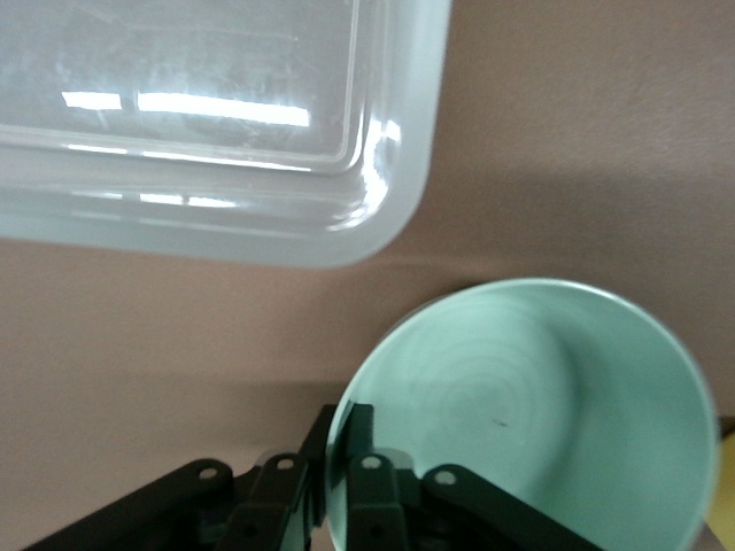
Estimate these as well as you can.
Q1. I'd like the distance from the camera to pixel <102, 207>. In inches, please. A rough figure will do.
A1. Somewhere near 6 inches.

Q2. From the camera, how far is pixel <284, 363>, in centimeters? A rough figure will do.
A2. Its depth is about 17 centimeters.

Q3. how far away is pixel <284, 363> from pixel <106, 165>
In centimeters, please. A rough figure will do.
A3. About 10 centimeters apart.

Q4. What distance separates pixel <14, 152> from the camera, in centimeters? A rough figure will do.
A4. Close to 15 centimeters.

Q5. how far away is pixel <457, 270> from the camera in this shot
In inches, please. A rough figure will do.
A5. 7 inches.

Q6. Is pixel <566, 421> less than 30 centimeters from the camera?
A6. Yes

